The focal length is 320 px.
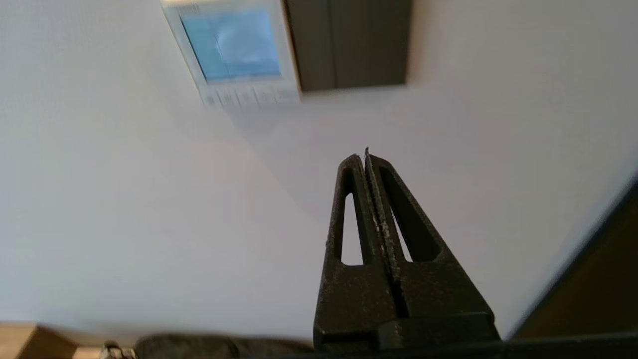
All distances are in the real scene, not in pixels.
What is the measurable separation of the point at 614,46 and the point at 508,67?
0.067m

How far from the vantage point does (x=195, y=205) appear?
0.371m

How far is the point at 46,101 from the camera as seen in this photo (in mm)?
290

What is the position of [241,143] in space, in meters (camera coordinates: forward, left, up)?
(0.310, 0.078, 0.037)

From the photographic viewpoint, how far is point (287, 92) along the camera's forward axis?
0.256 meters

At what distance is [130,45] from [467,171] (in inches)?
12.32

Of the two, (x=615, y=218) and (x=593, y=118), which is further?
(x=615, y=218)

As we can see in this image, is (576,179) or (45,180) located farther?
(45,180)

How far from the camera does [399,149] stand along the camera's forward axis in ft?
0.983

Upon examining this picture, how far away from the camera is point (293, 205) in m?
0.357

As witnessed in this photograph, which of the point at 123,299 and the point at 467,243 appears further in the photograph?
the point at 123,299

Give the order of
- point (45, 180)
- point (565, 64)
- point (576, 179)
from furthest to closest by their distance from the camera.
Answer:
1. point (45, 180)
2. point (576, 179)
3. point (565, 64)

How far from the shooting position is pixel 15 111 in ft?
0.981

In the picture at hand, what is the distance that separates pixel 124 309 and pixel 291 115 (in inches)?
19.94

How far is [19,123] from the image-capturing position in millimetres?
308

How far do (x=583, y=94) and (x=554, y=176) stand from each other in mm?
84

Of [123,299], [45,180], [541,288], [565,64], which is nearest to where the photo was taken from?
[565,64]

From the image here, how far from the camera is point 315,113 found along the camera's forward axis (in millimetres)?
282

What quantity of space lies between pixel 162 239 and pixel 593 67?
0.474 metres

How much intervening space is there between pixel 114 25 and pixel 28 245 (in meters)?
0.390

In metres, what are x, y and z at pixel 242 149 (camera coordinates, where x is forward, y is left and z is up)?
(0.316, 0.079, 0.032)

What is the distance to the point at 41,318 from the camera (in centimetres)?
60.9

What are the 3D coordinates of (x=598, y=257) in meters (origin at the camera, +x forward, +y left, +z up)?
(0.371, -0.319, -0.087)
